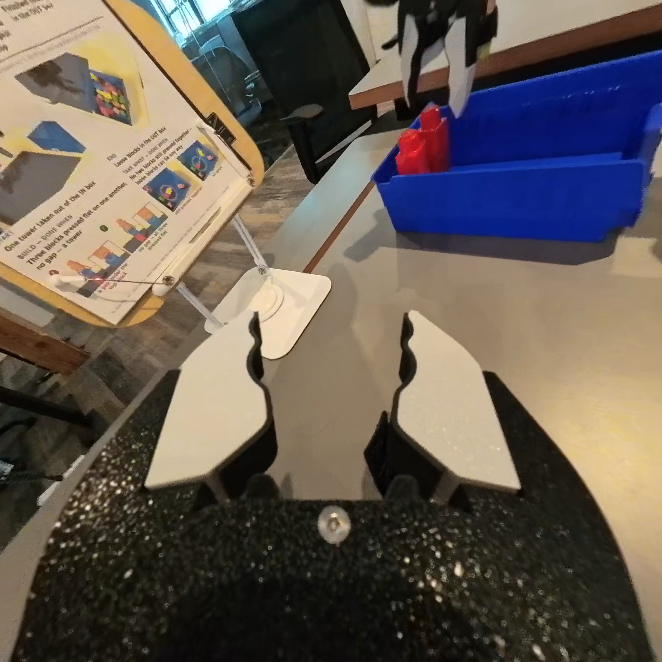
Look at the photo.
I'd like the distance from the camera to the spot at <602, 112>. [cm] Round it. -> Around 37 centimetres
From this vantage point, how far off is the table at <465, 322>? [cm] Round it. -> Around 33 centimetres
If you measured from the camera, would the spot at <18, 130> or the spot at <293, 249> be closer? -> The spot at <18, 130>
